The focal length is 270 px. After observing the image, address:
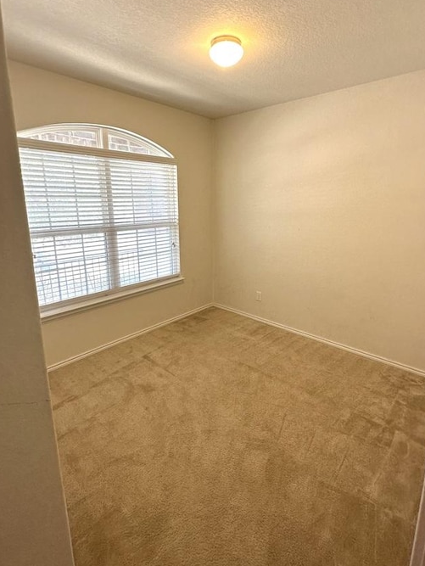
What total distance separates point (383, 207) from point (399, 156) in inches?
17.6

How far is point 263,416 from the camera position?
2099 mm

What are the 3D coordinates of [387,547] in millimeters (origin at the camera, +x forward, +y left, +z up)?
(1343, -792, -1172)

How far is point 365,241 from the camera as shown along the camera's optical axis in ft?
8.44

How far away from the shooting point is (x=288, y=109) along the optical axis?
9.02 ft

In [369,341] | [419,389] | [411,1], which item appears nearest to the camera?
[411,1]

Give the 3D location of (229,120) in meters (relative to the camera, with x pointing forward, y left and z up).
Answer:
(3.28, -0.23, 2.12)

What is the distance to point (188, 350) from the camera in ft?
9.80

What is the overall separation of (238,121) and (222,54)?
1.71 meters

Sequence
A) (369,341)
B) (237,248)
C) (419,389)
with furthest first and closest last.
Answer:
1. (237,248)
2. (369,341)
3. (419,389)

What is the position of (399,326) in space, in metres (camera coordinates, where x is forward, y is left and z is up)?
(2.56, -1.76, -0.38)

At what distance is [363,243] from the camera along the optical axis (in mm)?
2590

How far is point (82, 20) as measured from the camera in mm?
1476

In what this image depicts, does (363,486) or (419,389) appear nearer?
(363,486)

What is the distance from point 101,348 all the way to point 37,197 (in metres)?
1.61

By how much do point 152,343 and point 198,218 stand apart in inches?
67.1

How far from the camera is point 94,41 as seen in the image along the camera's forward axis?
5.54 ft

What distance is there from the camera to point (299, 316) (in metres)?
3.24

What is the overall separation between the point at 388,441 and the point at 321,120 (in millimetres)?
2777

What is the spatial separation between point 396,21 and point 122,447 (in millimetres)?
3089

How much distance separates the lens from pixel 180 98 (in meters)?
2.70

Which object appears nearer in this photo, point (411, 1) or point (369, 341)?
point (411, 1)
